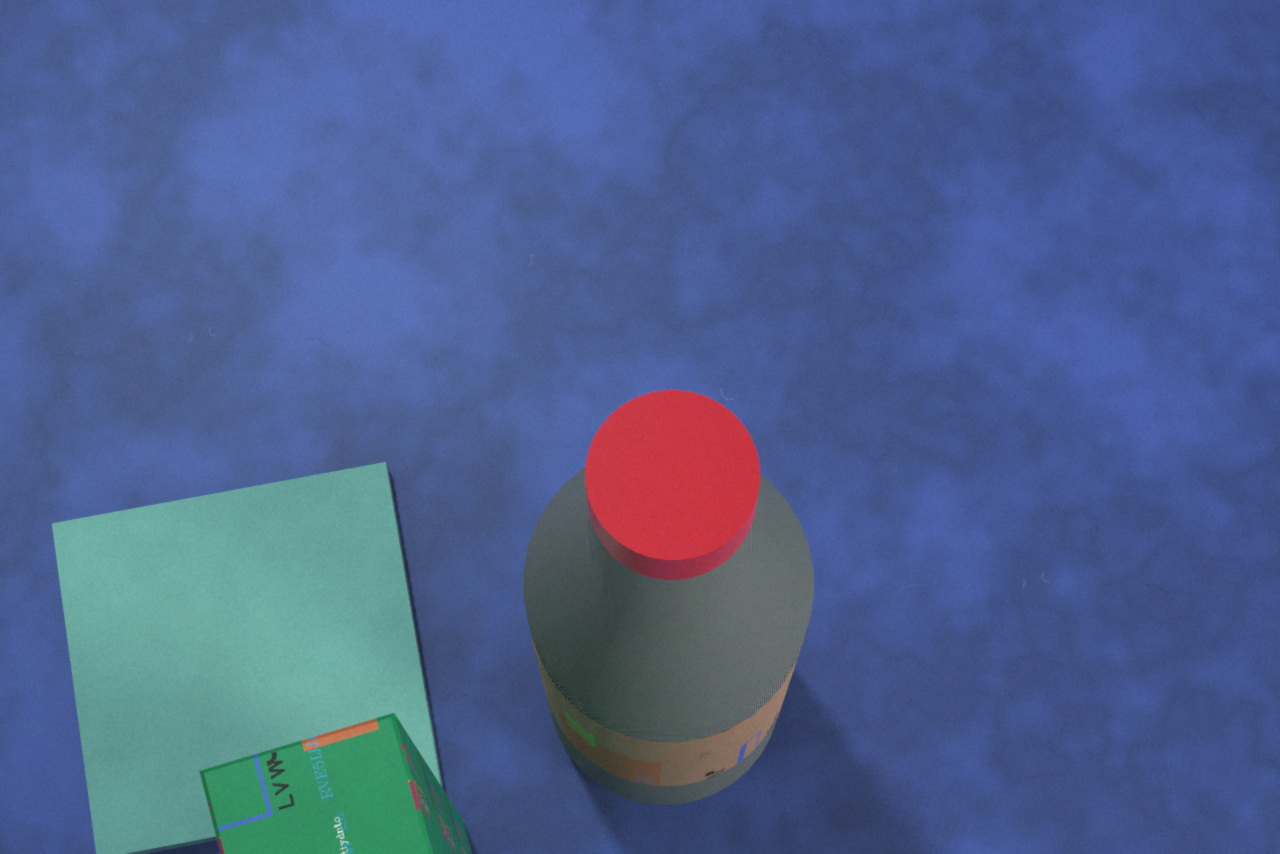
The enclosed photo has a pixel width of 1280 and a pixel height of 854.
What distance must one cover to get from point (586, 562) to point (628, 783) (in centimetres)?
14.5

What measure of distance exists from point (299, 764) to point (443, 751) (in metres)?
0.186

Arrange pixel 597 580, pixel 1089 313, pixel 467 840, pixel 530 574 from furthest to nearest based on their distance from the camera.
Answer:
pixel 1089 313, pixel 467 840, pixel 530 574, pixel 597 580

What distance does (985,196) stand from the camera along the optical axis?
697mm

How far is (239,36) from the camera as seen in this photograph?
71.0 centimetres

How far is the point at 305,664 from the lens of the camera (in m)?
0.657

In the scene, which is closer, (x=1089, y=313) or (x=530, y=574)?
(x=530, y=574)

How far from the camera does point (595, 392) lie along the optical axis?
68.3cm

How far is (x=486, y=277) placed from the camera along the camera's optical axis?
692 millimetres

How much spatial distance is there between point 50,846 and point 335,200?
18.6 cm

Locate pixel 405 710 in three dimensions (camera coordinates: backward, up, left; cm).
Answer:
(-65.4, -7.2, 6.0)

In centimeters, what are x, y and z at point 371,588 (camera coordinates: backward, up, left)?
(-66.2, -4.2, 6.9)

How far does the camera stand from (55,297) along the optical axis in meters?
0.691

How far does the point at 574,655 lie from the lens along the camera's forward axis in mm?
514

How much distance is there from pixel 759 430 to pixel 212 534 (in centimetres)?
14.6

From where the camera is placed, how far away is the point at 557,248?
2.276 ft
